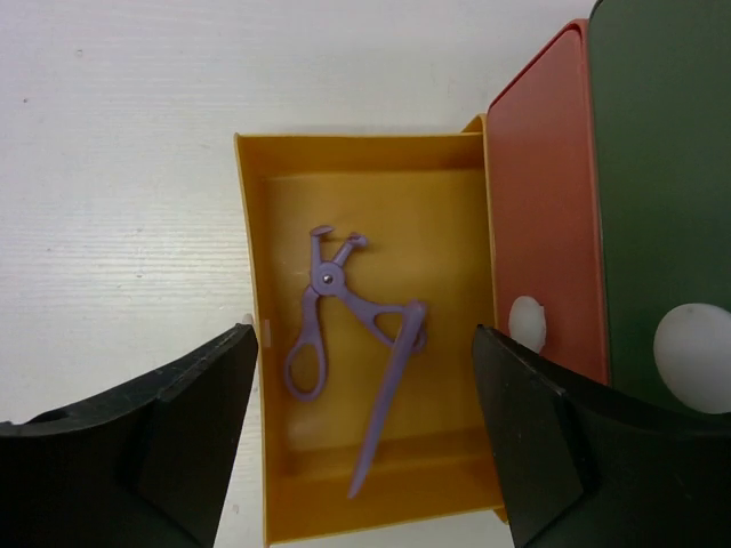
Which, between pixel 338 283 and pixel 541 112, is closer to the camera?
pixel 541 112

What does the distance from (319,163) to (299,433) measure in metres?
0.151

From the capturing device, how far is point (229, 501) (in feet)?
0.822

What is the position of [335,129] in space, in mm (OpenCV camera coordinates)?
(-15, -84, 265)

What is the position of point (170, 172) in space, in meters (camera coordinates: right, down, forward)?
(-0.107, -0.056, 0.251)

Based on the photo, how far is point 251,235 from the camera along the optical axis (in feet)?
0.651

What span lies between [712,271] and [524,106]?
9.3 centimetres

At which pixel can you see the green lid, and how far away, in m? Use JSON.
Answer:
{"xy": [663, 137], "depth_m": 0.103}

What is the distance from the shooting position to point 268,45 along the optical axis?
26.0 cm

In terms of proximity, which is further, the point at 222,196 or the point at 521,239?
the point at 222,196

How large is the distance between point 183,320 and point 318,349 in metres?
0.077

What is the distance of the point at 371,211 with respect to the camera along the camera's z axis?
263 mm

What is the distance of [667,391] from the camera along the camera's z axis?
10.4 cm

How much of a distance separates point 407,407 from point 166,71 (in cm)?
23.7

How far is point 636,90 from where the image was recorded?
0.360 ft

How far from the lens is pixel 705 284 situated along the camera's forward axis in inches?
3.69

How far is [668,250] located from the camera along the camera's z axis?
10.3cm

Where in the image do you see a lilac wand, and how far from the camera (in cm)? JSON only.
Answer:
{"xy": [386, 400], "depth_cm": 25.7}

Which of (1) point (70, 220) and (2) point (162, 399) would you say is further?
(1) point (70, 220)

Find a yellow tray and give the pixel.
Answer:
(257, 228)

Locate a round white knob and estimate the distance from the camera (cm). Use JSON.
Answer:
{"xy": [527, 323], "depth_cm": 15.7}
